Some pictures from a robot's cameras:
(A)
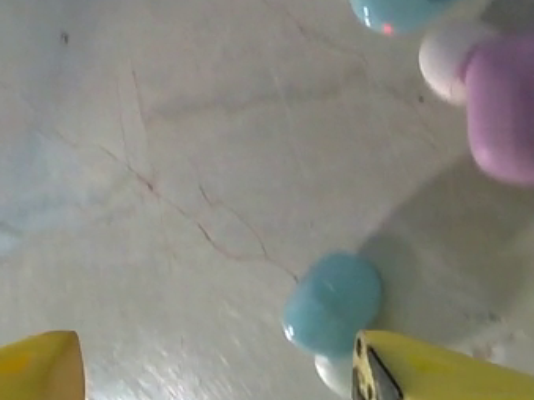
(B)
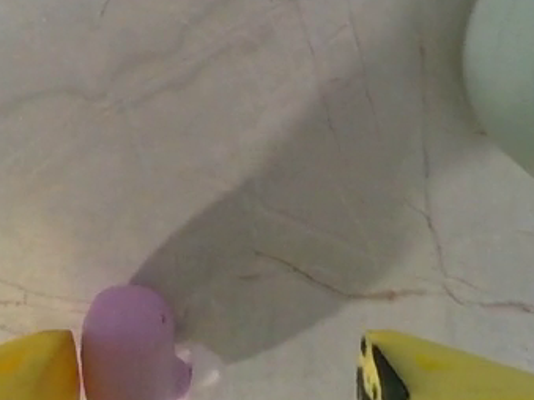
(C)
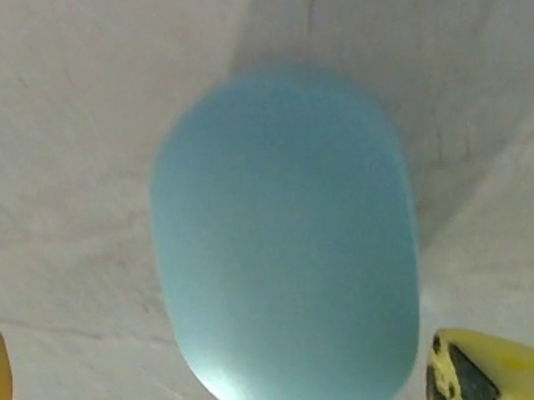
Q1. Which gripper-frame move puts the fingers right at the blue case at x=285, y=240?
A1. right 1.0cm, up 1.8cm and forward 0.7cm

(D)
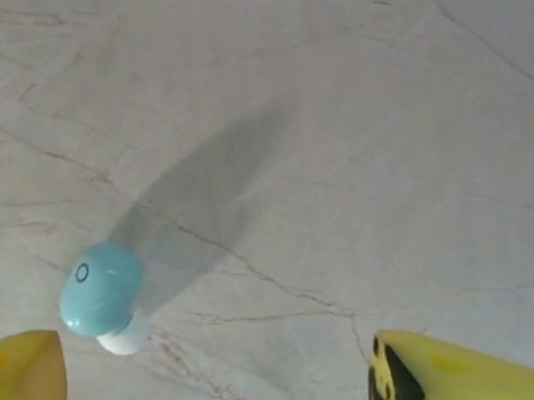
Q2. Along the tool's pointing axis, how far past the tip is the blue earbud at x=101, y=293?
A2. 3.7cm

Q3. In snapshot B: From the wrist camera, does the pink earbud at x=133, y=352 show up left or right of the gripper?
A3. left

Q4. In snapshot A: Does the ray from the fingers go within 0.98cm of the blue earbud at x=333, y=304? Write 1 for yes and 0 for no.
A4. 0

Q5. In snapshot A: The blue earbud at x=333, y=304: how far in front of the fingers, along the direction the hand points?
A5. 1.9cm

